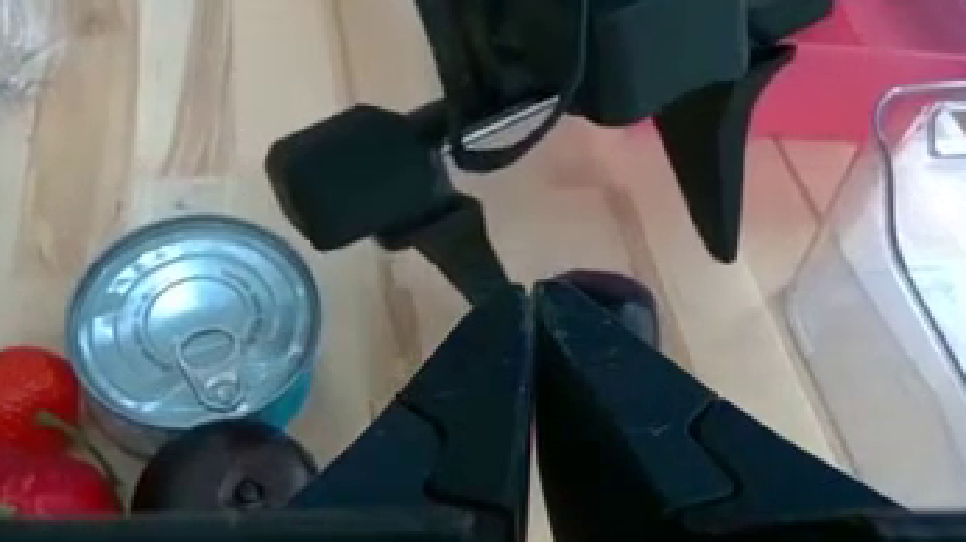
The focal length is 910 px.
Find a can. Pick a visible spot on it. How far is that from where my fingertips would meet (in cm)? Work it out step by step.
Where the fingertips would meet: pixel (550, 331), depth ~ 10.9 cm
Can: pixel (196, 319), depth ~ 31.7 cm
Forward = object depth - fingertip depth = 31.7 - 10.9 = 20.8 cm
Right of the fingertips ~ -10.3 cm
Down from the fingertips ~ 3.2 cm
Total distance = sqrt(forward**2 + right**2 + down**2) = sqrt(20.8**2 + (-10.3)**2 + 3.2**2) = 23.4 cm
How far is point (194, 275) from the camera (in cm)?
32.5
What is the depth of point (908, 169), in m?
0.465
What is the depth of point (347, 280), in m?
0.370
